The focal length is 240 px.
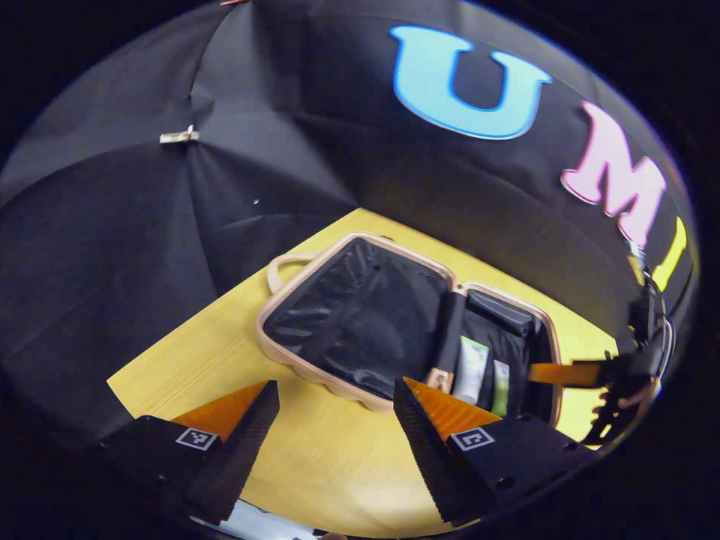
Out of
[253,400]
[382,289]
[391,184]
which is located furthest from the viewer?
[391,184]

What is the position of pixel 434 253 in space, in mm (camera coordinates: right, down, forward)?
(189, -46, 585)

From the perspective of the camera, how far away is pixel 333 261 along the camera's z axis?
40.4 centimetres

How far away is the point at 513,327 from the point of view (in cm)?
39.1

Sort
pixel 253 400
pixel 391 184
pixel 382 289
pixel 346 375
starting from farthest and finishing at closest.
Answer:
pixel 391 184
pixel 382 289
pixel 346 375
pixel 253 400

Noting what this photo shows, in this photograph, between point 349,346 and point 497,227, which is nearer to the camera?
point 349,346

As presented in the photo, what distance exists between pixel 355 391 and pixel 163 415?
24.7 cm

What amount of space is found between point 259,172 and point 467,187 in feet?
1.720

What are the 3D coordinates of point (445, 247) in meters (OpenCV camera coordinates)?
(0.233, -0.070, 0.617)

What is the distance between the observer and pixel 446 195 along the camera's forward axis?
0.497 metres

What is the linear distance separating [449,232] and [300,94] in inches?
21.04

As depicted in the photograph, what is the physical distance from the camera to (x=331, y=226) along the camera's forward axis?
0.604m

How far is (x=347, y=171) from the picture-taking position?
1.825 feet

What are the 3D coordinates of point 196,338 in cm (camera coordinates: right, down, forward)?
(-22.5, 10.9, 26.5)

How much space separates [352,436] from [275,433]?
0.294 ft

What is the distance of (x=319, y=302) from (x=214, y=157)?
1.685 feet

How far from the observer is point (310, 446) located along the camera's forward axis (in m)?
0.198

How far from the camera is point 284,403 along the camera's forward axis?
234 mm

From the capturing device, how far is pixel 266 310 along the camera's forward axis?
11.30 inches

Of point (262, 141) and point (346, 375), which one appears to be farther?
point (262, 141)

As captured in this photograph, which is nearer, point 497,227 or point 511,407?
point 511,407

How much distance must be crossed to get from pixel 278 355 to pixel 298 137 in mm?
562

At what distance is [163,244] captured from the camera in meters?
0.449
